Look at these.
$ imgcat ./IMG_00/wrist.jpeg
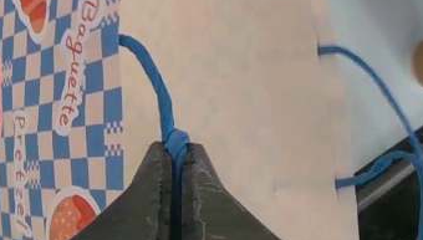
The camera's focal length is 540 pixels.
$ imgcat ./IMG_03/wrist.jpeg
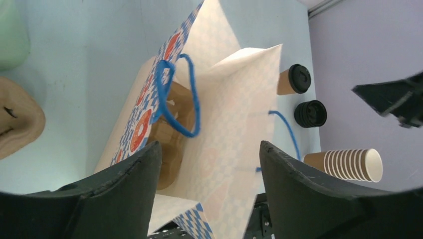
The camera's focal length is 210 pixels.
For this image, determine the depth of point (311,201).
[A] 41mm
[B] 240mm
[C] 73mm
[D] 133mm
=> C
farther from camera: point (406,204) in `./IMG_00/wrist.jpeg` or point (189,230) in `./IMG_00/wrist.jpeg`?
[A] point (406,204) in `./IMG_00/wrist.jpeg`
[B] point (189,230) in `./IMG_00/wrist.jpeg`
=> A
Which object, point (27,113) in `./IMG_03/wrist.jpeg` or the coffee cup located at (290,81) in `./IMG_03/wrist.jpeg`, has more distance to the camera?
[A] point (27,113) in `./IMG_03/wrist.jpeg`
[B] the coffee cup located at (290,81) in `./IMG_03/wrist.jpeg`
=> B
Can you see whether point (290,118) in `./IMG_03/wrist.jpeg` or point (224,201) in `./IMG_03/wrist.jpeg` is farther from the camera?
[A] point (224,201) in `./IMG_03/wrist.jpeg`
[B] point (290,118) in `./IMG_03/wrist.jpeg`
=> B
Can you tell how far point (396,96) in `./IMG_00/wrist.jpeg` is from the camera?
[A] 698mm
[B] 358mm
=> A
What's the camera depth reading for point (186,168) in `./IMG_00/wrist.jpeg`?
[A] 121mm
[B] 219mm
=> A
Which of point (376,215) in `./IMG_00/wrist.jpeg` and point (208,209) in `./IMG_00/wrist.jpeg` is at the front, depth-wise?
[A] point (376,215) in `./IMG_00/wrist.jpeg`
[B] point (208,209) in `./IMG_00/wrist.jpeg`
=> B
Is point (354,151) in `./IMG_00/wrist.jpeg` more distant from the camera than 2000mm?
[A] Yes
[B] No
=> B
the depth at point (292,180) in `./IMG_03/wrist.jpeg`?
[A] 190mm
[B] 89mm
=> B
